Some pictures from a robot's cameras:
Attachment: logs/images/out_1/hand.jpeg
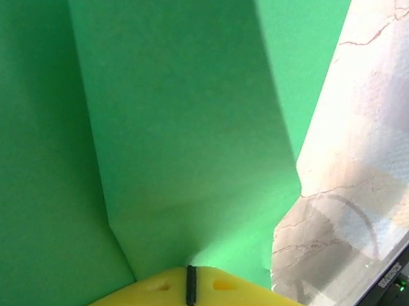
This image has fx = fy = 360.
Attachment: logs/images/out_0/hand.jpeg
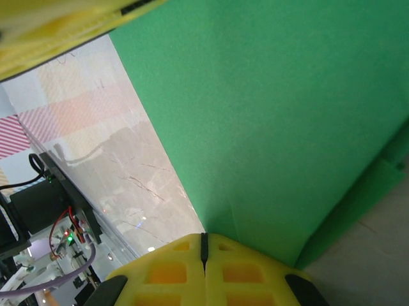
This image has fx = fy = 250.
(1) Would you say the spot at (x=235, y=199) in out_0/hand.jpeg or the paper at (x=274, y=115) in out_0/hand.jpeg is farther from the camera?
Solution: the spot at (x=235, y=199) in out_0/hand.jpeg
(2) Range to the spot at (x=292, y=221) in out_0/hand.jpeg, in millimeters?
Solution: 59 mm
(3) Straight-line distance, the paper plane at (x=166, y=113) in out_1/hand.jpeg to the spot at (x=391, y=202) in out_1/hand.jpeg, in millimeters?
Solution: 219 mm
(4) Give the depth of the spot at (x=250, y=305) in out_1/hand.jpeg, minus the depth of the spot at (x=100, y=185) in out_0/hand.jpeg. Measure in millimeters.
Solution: -131 mm
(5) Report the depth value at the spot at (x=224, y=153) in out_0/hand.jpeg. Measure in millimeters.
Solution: 67 mm
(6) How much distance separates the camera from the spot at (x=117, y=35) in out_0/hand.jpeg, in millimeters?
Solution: 80 mm
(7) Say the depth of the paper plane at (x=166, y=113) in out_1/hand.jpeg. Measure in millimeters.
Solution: 65 mm
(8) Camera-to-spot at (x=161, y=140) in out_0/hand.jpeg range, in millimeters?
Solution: 90 mm
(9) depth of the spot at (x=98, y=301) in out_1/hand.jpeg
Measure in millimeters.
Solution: 72 mm
